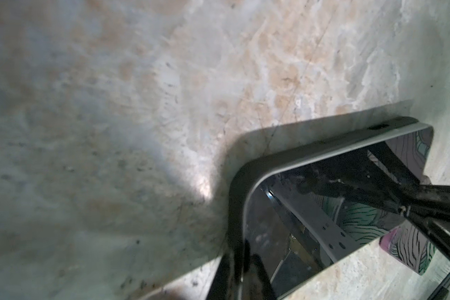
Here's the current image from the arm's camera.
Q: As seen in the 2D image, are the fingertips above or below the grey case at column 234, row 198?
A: In the 2D image, the fingertips are below the grey case at column 234, row 198.
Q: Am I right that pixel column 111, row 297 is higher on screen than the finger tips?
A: No.
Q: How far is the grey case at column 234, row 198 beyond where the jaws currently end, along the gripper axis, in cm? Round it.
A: The remaining forward travel before the fingers are even with the grey case at column 234, row 198 is 1 cm.
